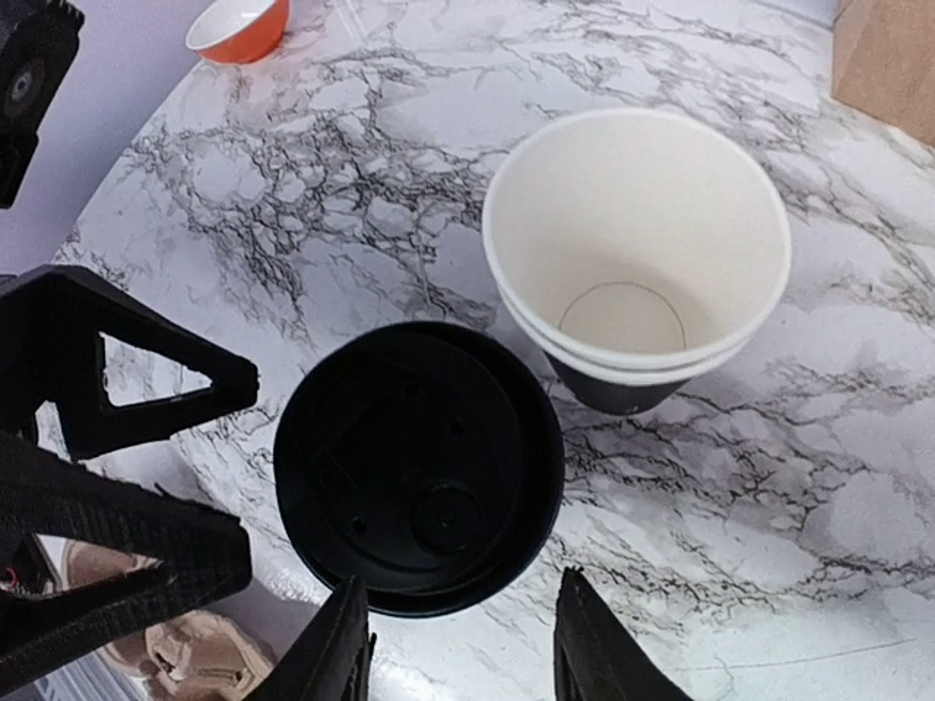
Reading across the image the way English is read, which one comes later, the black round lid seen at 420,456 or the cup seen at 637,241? the cup
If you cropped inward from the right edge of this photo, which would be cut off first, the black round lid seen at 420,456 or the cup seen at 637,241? the cup
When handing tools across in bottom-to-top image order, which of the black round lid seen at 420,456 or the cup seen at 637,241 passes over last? the cup
